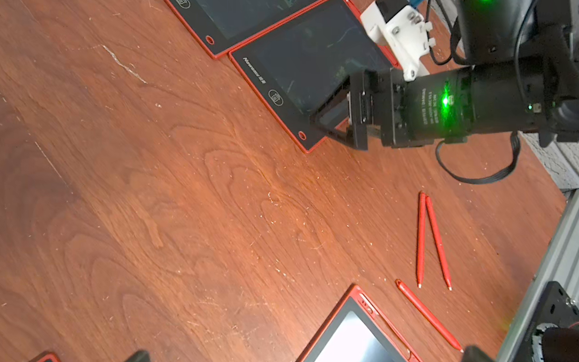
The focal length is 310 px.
- Does point (229, 352) fall at a range of less than 20 cm from the camera? Return a boolean.
= false
- How far from point (361, 339) is point (374, 301) (centimetres)? Roughly is fine.
= 4
- Taking depth into account, what's the distance between point (502, 209) and point (467, 300) (centimetres)? Roughly is fine.
= 15
